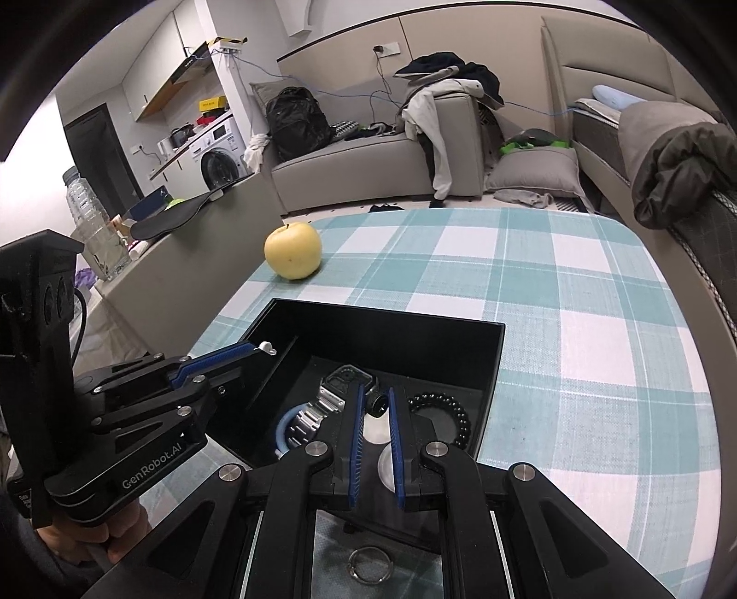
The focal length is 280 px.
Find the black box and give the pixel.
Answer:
[488,369]

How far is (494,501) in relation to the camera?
60mm

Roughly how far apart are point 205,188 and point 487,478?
2725 mm

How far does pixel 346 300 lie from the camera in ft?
1.030

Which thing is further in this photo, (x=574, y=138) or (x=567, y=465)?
(x=574, y=138)

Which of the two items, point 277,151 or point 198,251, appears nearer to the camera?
point 198,251

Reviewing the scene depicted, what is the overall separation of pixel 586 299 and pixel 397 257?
8.93 inches

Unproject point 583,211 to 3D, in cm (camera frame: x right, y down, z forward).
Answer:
(91.0, -47.8, 94.5)

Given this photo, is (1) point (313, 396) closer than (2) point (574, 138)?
Yes

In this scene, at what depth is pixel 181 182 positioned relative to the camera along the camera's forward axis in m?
2.027

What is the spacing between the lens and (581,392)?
0.167 meters

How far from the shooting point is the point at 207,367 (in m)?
0.132

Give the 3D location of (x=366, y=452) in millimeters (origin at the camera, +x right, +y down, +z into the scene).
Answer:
(-8, 92, 182)

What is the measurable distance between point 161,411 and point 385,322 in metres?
0.138

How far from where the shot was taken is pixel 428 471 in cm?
7.1

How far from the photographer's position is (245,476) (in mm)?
64

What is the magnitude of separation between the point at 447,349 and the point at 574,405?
4.25 inches

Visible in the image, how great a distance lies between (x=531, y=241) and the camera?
0.310 m
